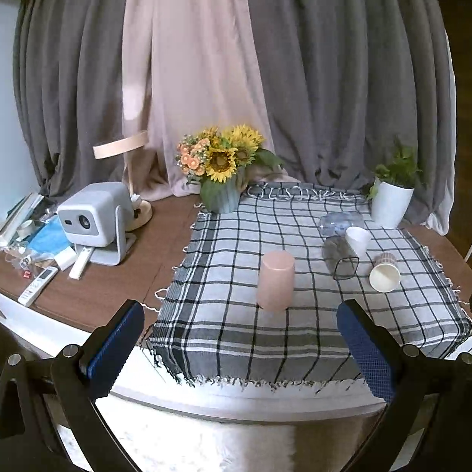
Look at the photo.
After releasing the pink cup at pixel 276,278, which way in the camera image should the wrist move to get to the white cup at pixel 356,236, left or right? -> right
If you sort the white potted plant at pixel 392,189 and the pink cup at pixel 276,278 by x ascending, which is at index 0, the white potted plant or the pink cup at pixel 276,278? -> the pink cup
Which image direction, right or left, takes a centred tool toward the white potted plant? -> right
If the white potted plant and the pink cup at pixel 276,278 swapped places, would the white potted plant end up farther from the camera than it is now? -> no
